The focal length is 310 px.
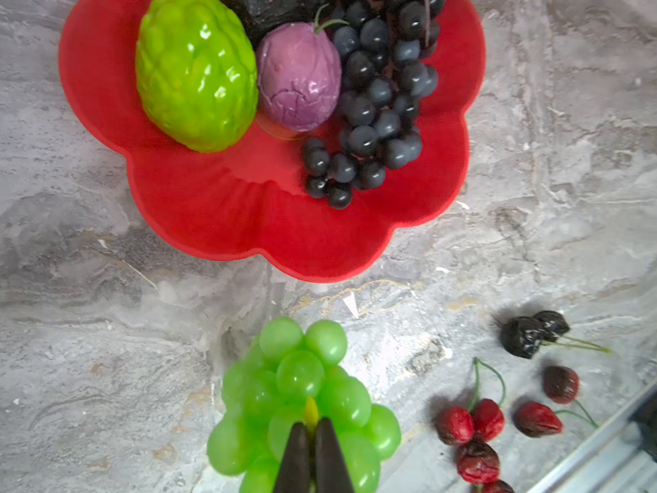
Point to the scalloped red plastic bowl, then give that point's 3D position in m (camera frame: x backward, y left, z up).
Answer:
(261, 225), at (-0.201, 0.045, 0.012)

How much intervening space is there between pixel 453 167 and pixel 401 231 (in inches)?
2.41

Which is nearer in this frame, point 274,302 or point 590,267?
point 274,302

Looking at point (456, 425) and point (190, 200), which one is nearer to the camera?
point (190, 200)

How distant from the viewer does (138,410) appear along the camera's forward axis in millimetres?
207

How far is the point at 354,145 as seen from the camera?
0.200 metres

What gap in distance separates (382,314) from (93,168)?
0.233 metres

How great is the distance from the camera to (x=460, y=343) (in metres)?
0.268

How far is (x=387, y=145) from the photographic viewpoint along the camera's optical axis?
20.3cm

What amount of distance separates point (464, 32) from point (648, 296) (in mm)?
300

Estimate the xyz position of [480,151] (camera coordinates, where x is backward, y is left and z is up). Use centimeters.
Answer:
(-27.9, -13.0, 7.6)

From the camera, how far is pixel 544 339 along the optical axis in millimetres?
265

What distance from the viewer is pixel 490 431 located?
24.3cm

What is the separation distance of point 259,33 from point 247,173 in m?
0.083

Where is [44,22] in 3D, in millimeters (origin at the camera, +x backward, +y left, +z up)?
(-203, 190, 140)

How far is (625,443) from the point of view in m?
0.308

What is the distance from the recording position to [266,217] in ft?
0.691

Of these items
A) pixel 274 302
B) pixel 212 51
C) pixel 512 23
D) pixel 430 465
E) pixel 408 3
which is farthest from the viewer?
pixel 512 23
